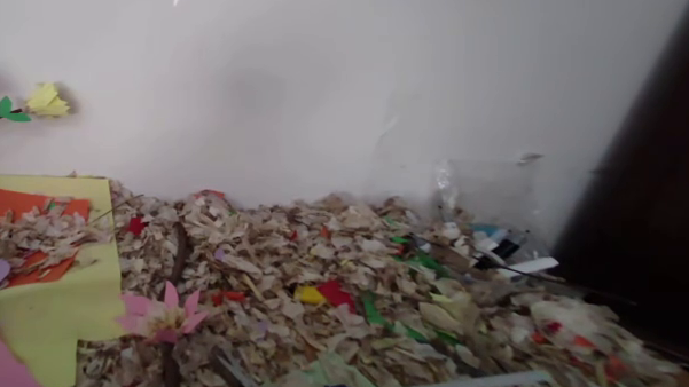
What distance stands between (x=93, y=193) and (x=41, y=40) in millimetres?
330

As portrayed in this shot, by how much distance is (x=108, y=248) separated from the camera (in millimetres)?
460

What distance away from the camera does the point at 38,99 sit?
14.57 inches

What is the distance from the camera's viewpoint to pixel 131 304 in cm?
39.6

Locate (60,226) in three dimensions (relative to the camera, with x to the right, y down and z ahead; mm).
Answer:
(-394, 87, 462)

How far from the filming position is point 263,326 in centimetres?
46.8

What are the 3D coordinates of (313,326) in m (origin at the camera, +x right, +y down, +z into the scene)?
(-0.044, 0.194, 0.503)

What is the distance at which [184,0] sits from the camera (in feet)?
1.340

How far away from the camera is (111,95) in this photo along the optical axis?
45.2cm

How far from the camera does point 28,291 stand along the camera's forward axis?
346 millimetres

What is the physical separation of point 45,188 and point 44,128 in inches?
5.34

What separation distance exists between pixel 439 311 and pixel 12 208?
22.91 inches

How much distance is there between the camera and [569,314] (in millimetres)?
637

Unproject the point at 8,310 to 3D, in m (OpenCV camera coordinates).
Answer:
(-0.330, 0.177, 0.329)

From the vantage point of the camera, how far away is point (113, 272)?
414 millimetres
